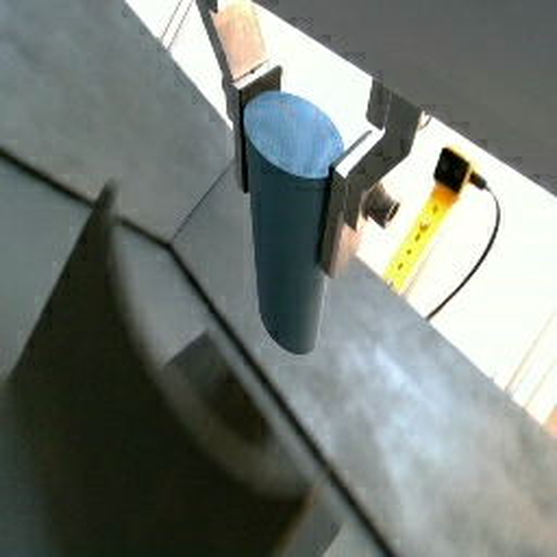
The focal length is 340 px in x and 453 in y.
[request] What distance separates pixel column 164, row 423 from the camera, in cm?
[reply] approximately 10.1 cm
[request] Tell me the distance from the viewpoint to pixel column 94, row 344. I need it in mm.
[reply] approximately 123 mm
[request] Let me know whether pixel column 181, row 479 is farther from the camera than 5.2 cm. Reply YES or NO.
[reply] YES
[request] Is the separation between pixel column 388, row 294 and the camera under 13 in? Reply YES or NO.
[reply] NO
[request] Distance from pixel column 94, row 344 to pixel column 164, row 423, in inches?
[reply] approximately 1.6 in
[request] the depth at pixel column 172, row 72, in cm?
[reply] approximately 46.8 cm
